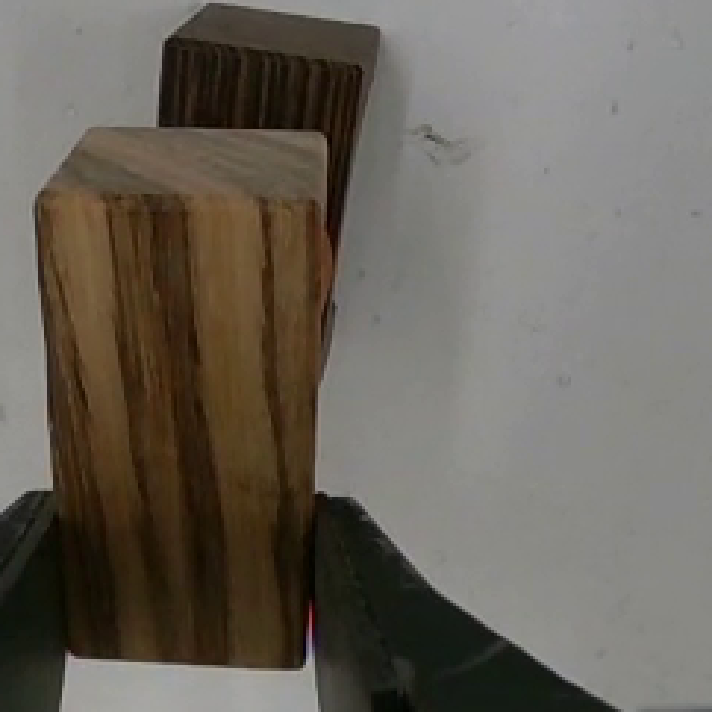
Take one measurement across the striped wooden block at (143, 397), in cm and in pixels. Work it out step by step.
Real size ≈ 3.0 cm
Edge pixels: (48, 397), (316, 397)
Size in the image = 316 - 48 = 268 px
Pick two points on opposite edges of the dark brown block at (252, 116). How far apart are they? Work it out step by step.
Real size ≈ 2.9 cm
Edge pixels: (161, 98), (357, 138)
Size in the image = sqrt((357 - 161)^2 + (138 - 98)^2) = 200 px
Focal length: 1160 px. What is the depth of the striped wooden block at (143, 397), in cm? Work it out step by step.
Depth = focal length * real size / size in the image = 1160 * 3.0 / 268 = 13.0 cm
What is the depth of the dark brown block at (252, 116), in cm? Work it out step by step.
Depth = focal length * real size / size in the image = 1160 * 2.9 / 200 = 16.8 cm
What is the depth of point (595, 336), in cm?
20.6
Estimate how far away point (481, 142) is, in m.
0.193
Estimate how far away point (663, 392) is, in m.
0.208
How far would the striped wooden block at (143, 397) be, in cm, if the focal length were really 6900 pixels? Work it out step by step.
Depth = focal length * real size / size in the image = 6900 * 3.0 / 268 = 77.2 cm
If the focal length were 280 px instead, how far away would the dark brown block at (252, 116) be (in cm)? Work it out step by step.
Depth = focal length * real size / size in the image = 280 * 2.9 / 200 = 4.1 cm
